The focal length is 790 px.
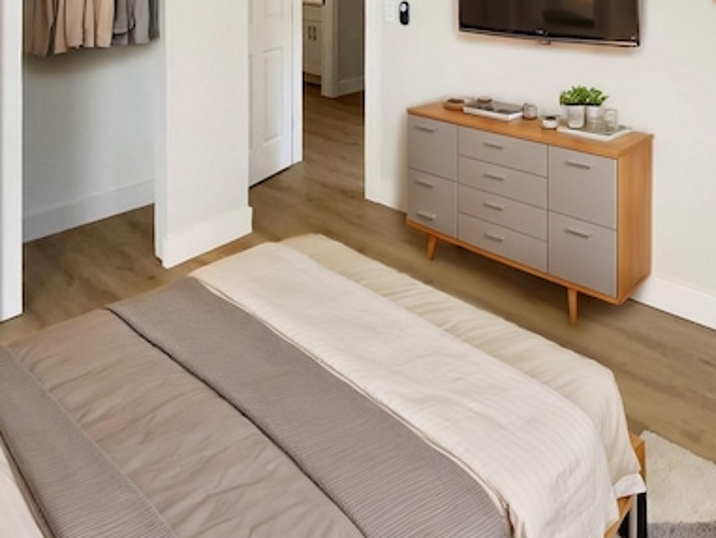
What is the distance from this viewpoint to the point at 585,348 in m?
3.22

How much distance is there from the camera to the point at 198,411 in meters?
1.65

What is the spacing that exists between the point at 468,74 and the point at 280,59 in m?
1.67

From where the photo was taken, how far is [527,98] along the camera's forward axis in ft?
12.9

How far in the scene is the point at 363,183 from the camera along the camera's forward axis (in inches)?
215

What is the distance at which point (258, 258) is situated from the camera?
7.86ft

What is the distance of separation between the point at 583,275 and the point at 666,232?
0.45m

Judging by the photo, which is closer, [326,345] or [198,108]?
[326,345]

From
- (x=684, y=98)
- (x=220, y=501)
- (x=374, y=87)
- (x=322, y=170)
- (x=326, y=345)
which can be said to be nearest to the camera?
(x=220, y=501)

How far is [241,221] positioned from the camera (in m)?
4.43

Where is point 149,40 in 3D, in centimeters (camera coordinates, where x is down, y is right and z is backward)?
(-127, -116, -429)

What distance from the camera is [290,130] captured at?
228 inches

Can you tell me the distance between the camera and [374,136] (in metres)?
4.89

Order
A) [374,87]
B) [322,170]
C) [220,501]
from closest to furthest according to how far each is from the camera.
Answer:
[220,501] < [374,87] < [322,170]

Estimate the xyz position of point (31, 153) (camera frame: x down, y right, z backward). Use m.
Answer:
(-0.63, -1.77, -4.21)

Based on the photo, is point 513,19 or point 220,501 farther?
point 513,19

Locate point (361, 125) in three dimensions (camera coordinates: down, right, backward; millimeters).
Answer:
(-1317, 33, -7144)

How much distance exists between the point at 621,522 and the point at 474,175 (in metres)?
2.07

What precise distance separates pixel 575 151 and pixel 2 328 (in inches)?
98.6

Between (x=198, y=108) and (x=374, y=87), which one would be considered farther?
(x=374, y=87)

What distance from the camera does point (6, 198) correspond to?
3.23 meters

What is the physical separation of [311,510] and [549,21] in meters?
2.89

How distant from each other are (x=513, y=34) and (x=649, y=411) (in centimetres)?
194
